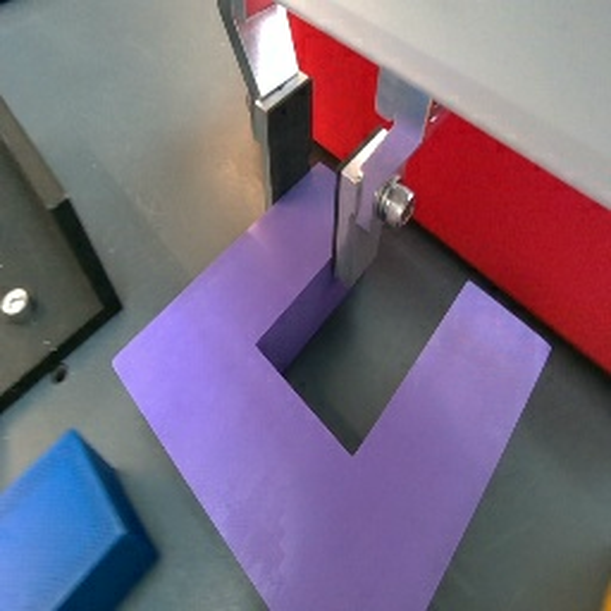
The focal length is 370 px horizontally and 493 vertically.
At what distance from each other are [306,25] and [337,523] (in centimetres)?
16.0

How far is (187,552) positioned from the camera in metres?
0.120

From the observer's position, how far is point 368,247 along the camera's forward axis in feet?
0.471

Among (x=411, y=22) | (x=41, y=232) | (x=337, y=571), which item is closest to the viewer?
(x=411, y=22)

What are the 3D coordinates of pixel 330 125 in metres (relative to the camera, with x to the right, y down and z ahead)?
(0.016, -0.070, 0.192)

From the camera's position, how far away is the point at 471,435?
0.370ft

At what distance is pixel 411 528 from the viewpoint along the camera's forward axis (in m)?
0.101

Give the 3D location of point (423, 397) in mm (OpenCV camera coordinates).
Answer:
(40, 22, 118)

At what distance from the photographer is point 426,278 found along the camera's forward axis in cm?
16.8

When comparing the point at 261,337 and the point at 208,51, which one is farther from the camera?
the point at 208,51

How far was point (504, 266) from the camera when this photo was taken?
153 millimetres

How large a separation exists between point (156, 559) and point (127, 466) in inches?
1.09

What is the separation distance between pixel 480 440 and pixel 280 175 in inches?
4.04

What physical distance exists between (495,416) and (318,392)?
0.061 meters

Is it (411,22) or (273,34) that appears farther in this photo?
(273,34)

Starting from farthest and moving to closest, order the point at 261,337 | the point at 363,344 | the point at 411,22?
the point at 363,344 > the point at 261,337 > the point at 411,22

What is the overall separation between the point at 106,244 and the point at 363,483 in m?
0.146

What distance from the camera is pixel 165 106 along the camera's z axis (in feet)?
0.749

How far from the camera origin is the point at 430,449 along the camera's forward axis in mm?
111

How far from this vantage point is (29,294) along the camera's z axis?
0.517 ft

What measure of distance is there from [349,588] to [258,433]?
0.132 ft

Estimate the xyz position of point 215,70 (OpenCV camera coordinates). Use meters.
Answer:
(-0.055, -0.117, 0.245)

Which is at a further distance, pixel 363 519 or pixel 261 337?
pixel 261 337
